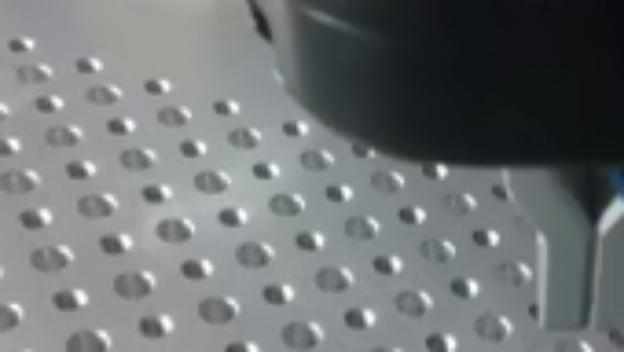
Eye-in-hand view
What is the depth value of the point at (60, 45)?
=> Roughly 33.1 cm.
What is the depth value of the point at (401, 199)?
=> Roughly 29.0 cm.
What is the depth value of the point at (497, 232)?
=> Roughly 28.2 cm.
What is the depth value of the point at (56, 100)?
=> Roughly 31.3 cm.
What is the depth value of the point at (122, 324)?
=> Roughly 25.3 cm.
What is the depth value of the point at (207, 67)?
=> Roughly 32.9 cm.
